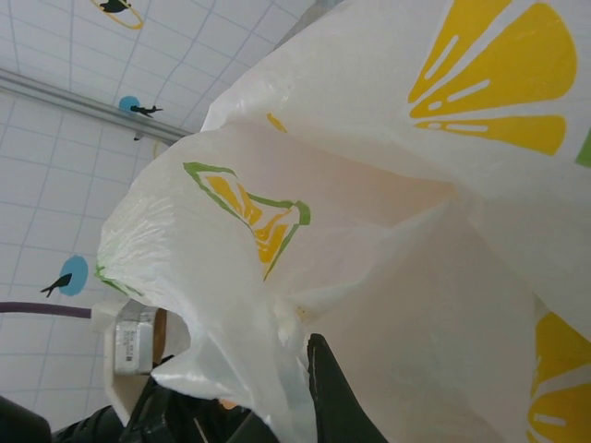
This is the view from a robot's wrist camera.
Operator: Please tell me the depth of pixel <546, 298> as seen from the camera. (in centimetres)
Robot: 19.4
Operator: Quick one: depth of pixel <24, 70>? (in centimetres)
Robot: 72.0
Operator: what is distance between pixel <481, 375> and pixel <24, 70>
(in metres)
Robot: 0.923
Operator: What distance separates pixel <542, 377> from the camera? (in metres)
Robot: 0.191
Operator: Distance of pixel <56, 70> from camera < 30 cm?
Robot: No.
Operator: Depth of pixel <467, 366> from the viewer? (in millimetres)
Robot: 202
